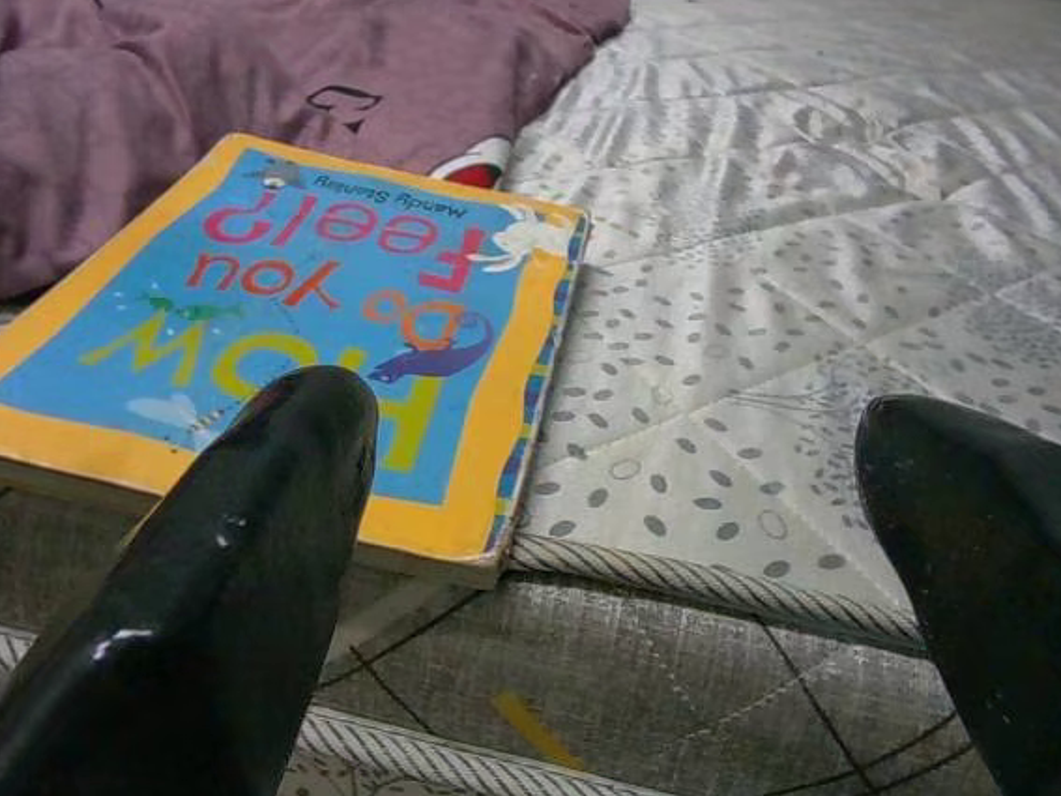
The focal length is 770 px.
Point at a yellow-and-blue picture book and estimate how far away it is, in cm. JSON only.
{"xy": [290, 330], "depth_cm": 25.9}
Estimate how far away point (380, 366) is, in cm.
25.3
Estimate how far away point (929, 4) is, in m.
1.056
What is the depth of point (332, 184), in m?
0.330
